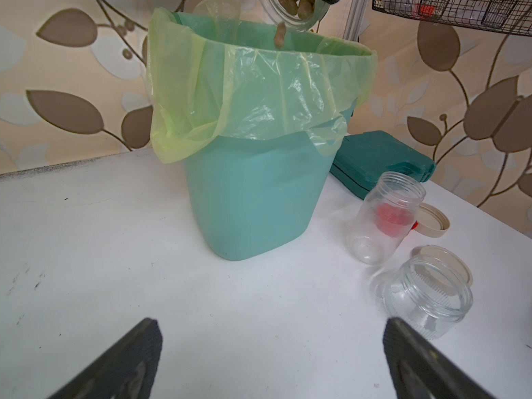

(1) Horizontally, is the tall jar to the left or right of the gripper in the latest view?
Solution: Right.
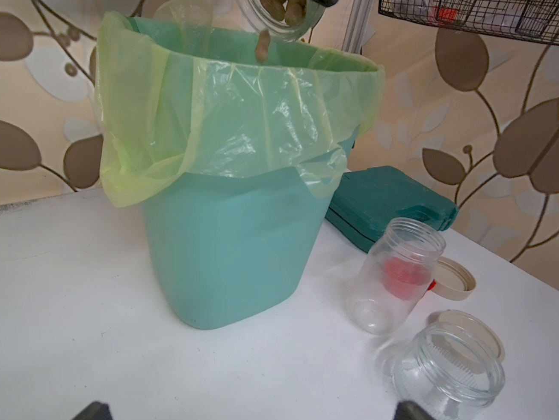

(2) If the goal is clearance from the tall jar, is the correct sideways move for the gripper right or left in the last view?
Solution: Left.
